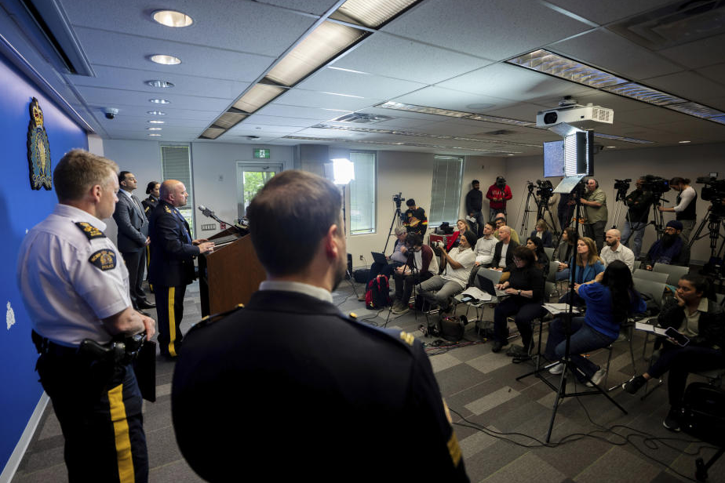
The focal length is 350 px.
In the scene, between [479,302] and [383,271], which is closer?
[479,302]

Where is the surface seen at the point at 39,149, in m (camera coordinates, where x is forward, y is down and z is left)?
(2.73, -0.72, 2.53)

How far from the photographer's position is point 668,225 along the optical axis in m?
5.18

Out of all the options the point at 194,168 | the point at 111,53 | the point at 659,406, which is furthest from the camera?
the point at 194,168

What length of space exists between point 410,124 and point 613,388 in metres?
3.80

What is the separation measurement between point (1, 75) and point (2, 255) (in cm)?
113

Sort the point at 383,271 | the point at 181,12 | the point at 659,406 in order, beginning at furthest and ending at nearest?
the point at 383,271 → the point at 659,406 → the point at 181,12

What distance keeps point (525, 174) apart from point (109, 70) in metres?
11.0

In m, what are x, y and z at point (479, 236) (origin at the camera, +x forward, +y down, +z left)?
(9.84, -0.14, -3.22)

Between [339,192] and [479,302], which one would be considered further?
[479,302]

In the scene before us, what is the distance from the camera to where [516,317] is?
12.0 feet

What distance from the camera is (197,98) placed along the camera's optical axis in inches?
129

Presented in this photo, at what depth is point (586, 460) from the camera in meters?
2.29

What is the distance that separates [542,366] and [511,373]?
354 mm

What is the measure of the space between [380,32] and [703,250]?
9.28 m

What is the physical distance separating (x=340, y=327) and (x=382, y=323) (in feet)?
13.4

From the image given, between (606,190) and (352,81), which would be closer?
(352,81)

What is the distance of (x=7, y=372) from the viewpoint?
1996 millimetres

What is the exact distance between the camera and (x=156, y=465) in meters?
2.18

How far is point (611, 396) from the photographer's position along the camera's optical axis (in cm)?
303

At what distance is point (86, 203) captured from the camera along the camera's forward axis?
1.50 meters

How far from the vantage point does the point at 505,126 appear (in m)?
5.14

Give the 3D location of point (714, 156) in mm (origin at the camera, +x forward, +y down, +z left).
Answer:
(7485, -1779, -7353)
